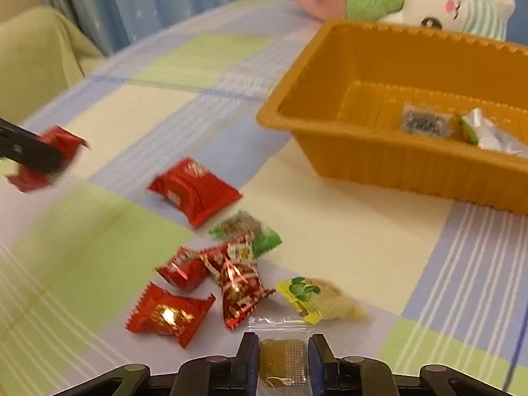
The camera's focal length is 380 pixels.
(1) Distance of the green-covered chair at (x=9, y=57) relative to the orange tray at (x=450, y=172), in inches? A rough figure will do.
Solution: 54
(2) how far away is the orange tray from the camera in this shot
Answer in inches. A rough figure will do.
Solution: 9
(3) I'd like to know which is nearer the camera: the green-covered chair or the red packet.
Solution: red packet
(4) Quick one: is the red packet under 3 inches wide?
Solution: Yes.
